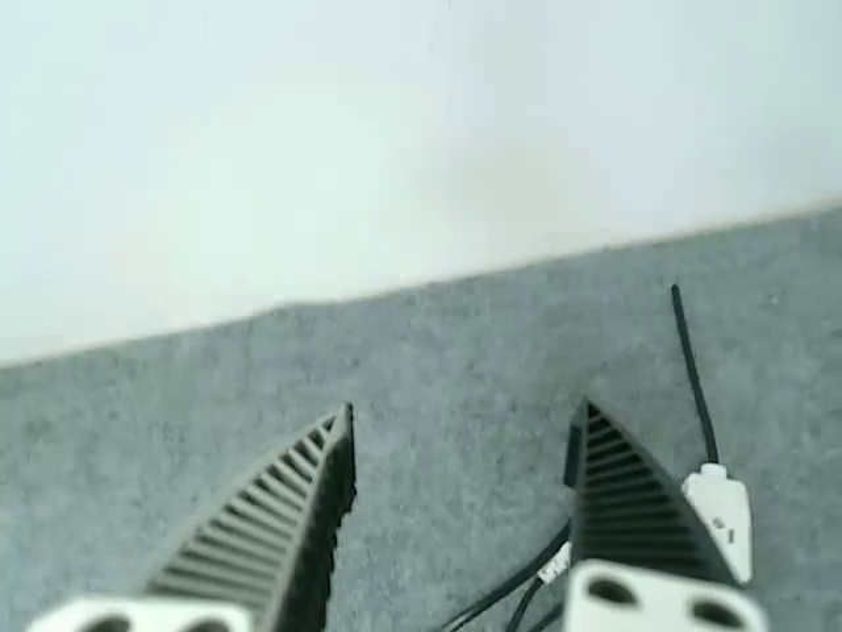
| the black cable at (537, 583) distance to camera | 306 millimetres |
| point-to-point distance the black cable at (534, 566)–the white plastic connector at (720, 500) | 99 millimetres |
